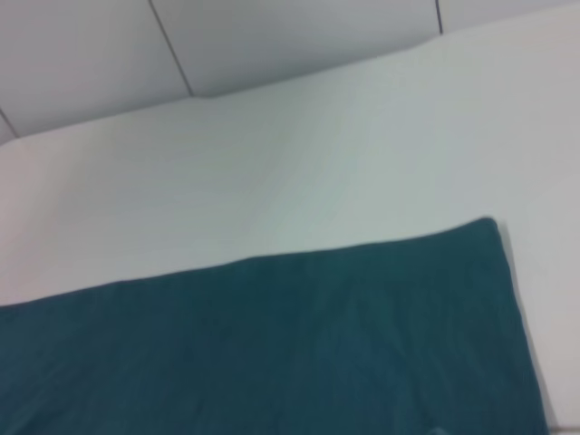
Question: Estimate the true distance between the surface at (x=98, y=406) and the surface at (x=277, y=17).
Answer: Roughly 22.4 inches in a straight line.

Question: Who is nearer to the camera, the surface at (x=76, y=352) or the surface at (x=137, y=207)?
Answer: The surface at (x=76, y=352) is nearer.

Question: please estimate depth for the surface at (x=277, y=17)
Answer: The depth is 30.6 inches.

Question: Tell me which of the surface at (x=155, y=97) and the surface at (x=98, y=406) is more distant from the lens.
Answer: The surface at (x=155, y=97) is further away.

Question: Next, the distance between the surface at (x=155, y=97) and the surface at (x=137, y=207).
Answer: I get 12.3 inches.

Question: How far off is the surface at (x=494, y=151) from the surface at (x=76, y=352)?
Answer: 16.5 inches

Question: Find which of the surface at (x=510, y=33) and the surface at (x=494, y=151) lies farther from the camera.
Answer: That would be the surface at (x=510, y=33).

